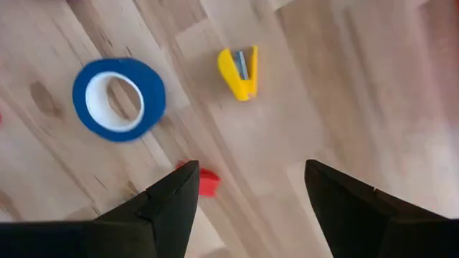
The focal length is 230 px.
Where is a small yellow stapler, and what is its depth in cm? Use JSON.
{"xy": [239, 77], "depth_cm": 16.9}
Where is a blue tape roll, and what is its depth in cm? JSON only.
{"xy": [117, 129], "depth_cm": 17.6}
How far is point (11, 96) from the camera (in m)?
0.196
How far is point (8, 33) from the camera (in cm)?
18.1
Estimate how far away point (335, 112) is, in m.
0.191
